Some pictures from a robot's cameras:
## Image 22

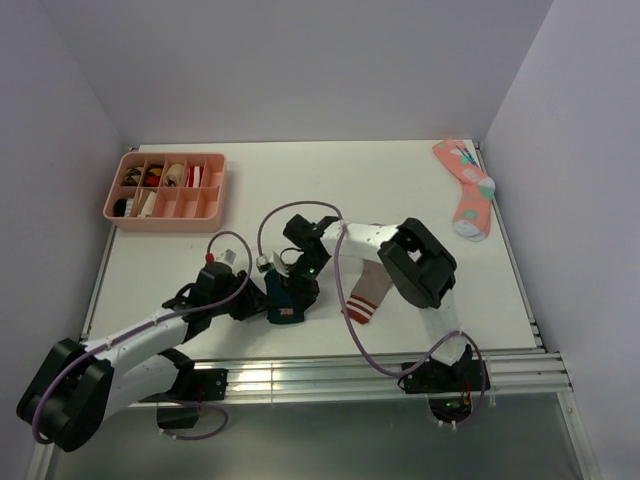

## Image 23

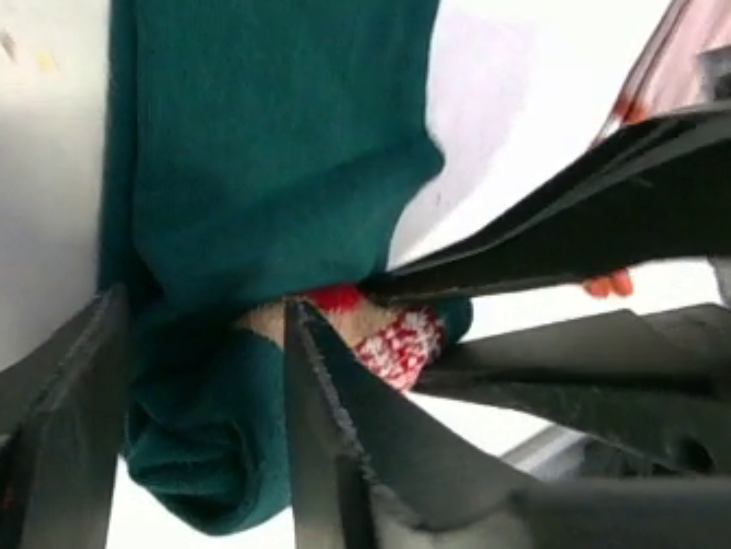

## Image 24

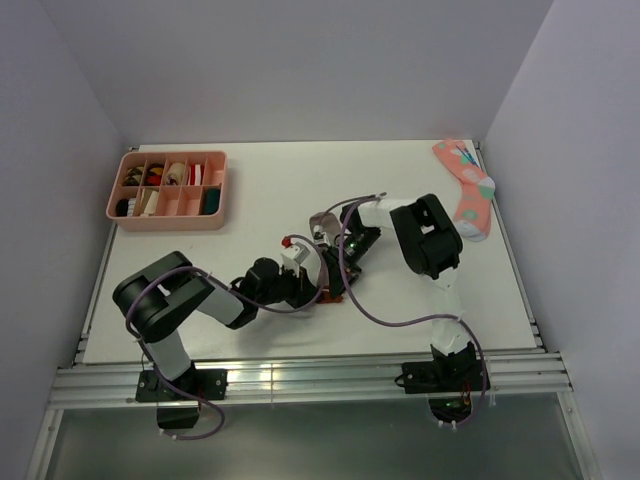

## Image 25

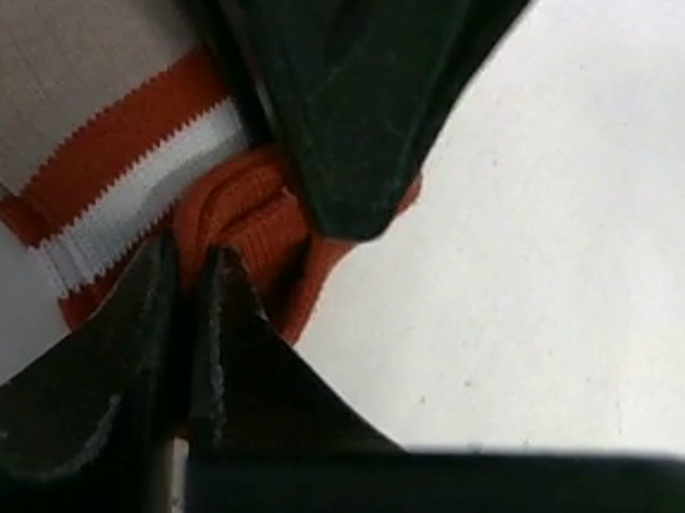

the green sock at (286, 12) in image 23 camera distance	16 cm
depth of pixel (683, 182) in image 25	26 cm
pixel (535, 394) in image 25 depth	22 cm
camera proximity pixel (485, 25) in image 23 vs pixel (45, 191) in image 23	pixel (45, 191) in image 23
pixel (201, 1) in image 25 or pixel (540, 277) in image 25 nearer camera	pixel (201, 1) in image 25
